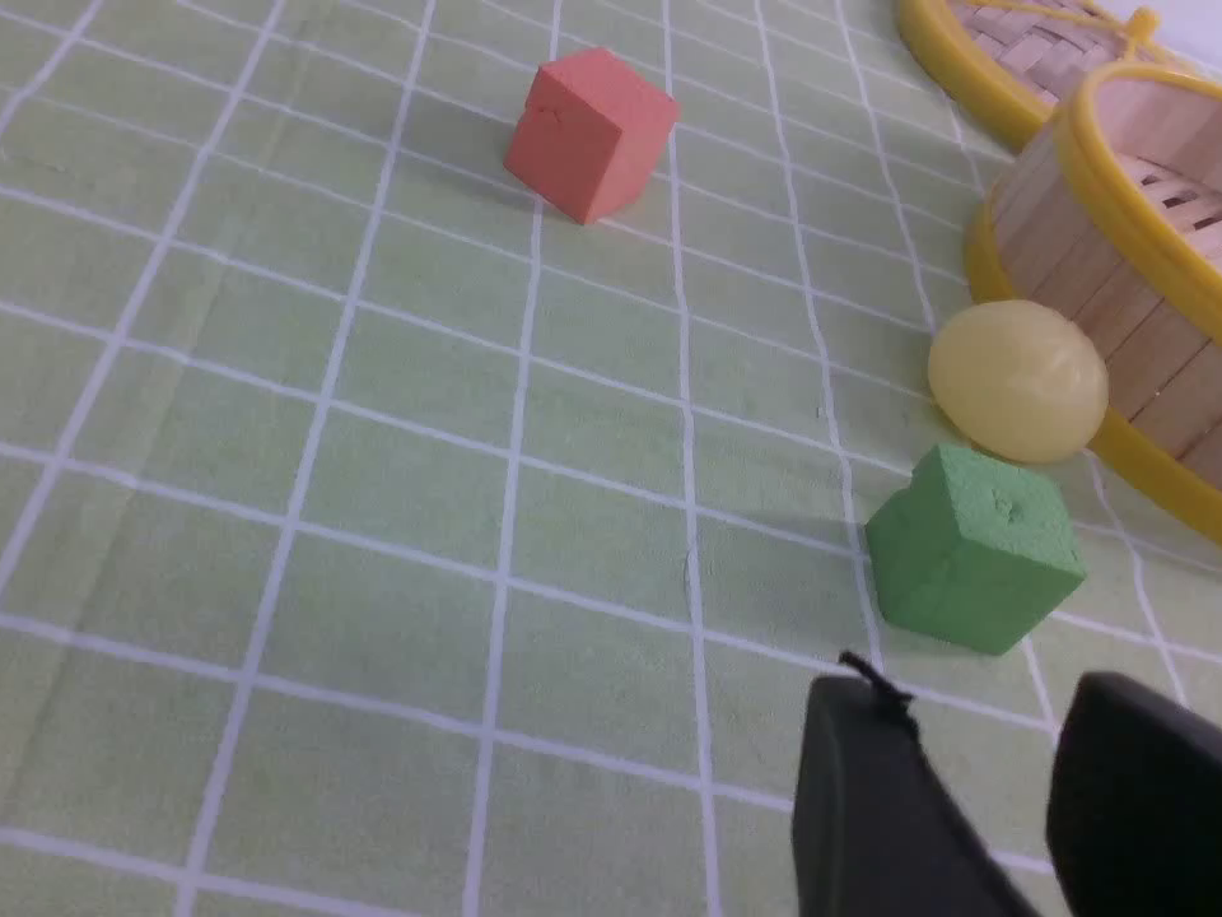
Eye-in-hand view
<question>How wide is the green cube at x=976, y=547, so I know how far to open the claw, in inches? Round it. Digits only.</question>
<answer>2</answer>
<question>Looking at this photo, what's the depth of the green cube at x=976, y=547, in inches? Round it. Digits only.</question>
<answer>10</answer>
